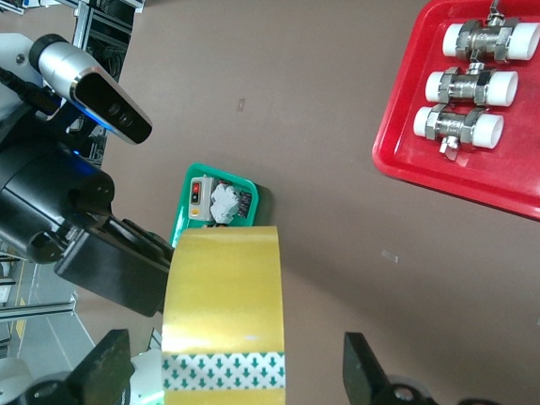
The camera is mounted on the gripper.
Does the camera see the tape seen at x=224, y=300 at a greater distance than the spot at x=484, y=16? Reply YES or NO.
NO
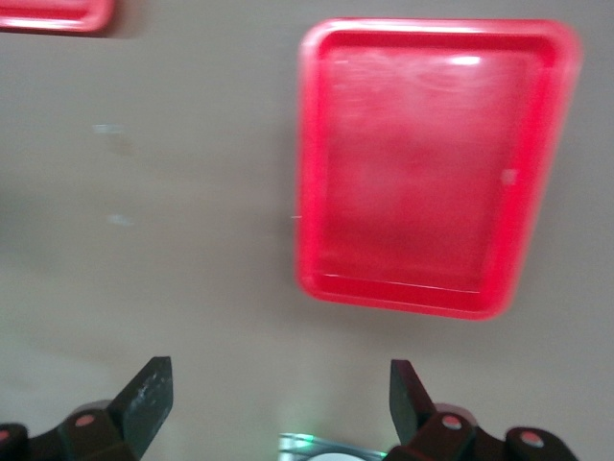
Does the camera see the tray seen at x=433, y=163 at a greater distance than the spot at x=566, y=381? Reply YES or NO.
NO
